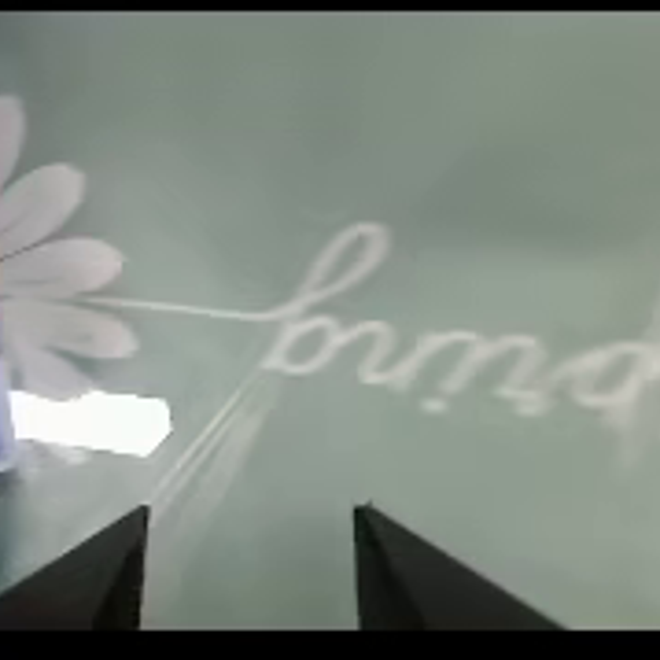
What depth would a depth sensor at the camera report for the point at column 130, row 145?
19 centimetres

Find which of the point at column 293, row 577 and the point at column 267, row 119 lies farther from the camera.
the point at column 293, row 577

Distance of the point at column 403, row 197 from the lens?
17 centimetres

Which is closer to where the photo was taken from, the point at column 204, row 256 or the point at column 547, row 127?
the point at column 547, row 127

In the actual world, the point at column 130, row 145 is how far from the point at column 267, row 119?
3 centimetres

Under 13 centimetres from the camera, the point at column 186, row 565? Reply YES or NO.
NO

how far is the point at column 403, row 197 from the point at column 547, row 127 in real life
3 centimetres

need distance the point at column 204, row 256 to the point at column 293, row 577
9 centimetres

